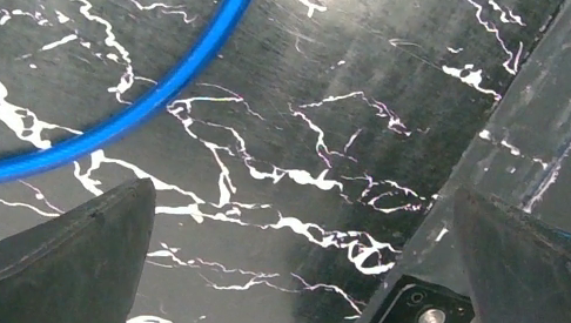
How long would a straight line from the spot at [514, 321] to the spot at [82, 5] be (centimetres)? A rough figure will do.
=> The estimated distance from the spot at [82, 5] to the spot at [514, 321] is 23 cm.
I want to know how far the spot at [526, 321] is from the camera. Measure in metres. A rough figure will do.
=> Seen from the camera, the spot at [526, 321] lies at a depth of 0.10 m.
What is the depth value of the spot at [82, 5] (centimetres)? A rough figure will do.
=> The camera sees the spot at [82, 5] at a depth of 25 cm.
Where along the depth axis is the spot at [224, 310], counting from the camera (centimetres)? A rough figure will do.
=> The estimated depth of the spot at [224, 310] from the camera is 34 cm.
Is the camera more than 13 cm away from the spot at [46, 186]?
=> Yes.
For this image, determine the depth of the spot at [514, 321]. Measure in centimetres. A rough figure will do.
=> From the viewpoint of this photo, the spot at [514, 321] is 11 cm away.
